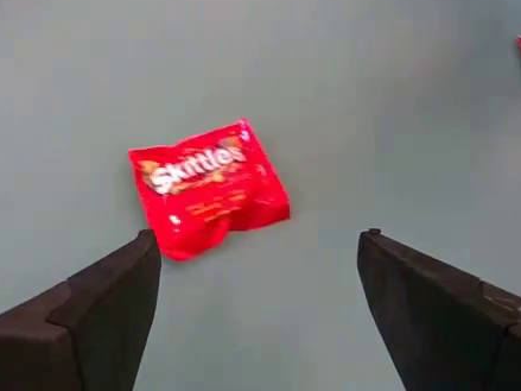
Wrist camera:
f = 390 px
Operator check: the red wrapper at (208, 184) left or right of TCP?
Answer:
left
After going 48 mm forward, am I still short of the red wrapper at (208, 184)? (yes/no)
Answer:
yes
